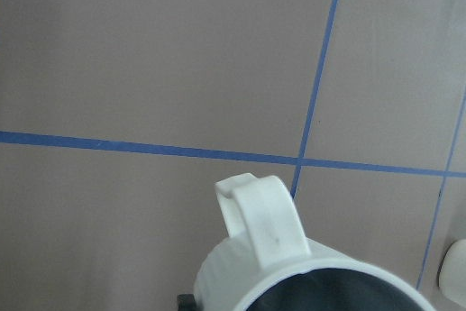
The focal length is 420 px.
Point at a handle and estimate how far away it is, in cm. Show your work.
Location: (256, 206)
Endpoints: (246, 173), (276, 262)
Size in pixels = sqrt((276 - 246)**2 + (262 - 173)**2) = 94 px
True size ~ 4.0 cm
Depth = focal length * true size / size in pixels = 420 * 4.0 / 94 = 17.9 cm
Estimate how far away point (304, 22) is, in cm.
51.3
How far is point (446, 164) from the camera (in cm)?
76.9
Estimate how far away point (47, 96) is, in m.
0.37
